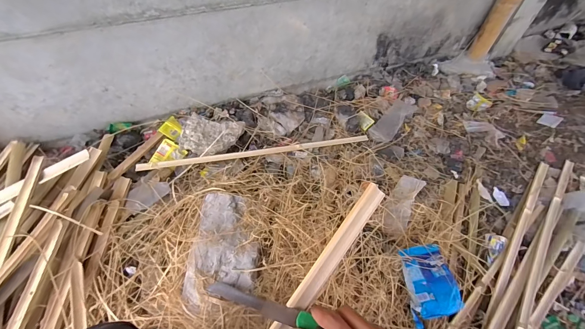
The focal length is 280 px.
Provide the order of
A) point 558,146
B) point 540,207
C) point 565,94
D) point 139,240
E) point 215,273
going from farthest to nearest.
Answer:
point 565,94, point 558,146, point 540,207, point 139,240, point 215,273

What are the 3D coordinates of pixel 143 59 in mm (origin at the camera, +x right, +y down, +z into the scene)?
(-512, -361, 974)

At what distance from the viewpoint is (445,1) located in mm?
1272

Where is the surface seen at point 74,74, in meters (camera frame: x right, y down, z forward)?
(-0.721, -0.297, 0.938)

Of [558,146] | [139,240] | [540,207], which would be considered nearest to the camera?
[139,240]

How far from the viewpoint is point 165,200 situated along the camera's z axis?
38.44 inches

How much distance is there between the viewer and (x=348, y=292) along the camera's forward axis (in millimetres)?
773

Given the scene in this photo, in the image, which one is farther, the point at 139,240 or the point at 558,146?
the point at 558,146

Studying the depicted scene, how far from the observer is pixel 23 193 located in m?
0.819

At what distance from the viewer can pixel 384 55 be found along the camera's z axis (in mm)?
1384

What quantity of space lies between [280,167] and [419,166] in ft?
1.816

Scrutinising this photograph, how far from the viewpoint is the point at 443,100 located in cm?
138.8

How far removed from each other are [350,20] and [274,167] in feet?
2.244

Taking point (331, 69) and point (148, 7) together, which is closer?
point (148, 7)

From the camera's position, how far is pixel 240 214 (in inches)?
34.79

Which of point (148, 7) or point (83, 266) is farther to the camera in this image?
point (148, 7)

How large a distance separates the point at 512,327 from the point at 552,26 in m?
1.745

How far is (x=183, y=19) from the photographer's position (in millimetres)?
920

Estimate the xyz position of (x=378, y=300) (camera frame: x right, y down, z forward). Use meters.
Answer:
(0.235, 0.371, 0.772)

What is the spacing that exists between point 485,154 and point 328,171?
0.701 m

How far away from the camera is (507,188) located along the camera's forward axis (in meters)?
1.080

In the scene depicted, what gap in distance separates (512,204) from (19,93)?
1.727 metres

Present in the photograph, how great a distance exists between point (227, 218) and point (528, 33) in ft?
6.335
